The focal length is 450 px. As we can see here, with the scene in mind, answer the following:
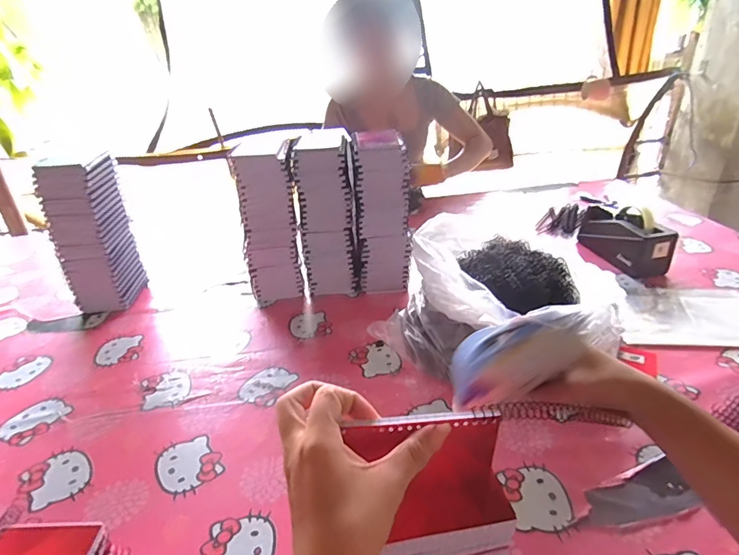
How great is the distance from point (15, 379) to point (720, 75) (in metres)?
2.57

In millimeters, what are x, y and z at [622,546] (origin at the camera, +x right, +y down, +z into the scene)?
(251, 266, 449)

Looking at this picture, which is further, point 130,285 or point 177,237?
point 177,237

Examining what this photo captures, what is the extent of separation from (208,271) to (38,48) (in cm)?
163.7

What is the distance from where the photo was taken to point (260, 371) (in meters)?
0.70

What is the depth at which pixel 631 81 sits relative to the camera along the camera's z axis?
2.02 meters

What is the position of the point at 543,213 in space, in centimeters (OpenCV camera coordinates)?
(46.1, -16.9, 120.6)

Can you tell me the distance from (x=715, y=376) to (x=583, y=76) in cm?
197.3

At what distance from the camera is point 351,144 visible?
31.65 inches

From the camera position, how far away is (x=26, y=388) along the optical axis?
27.35 inches

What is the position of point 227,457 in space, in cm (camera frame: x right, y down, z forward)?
(-17.6, 22.3, 56.4)

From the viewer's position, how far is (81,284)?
0.83 metres

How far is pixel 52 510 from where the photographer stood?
1.668 feet

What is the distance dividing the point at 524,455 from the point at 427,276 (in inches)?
10.31

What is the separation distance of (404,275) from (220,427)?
1.419 feet

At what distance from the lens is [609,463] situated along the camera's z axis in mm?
541

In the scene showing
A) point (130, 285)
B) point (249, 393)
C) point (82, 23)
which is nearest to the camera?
point (249, 393)

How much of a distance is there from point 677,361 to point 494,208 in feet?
2.18

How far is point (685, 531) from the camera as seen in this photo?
454 mm

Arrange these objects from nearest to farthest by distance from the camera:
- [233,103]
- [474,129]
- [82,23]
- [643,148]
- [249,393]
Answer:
[249,393], [474,129], [233,103], [82,23], [643,148]

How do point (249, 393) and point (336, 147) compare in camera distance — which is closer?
point (249, 393)

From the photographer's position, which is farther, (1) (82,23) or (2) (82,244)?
(1) (82,23)

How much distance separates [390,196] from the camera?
0.82 metres
